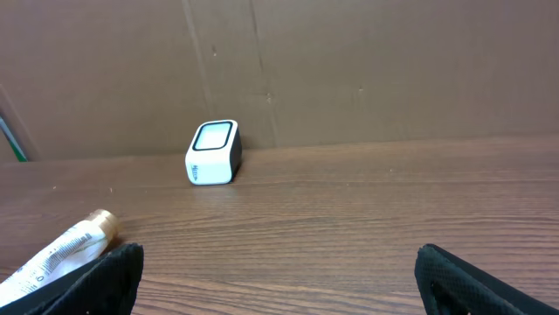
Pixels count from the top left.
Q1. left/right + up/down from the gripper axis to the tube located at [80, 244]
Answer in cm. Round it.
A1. left 26 cm; down 18 cm

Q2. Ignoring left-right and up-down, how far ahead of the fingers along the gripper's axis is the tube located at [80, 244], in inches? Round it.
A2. ~8 in

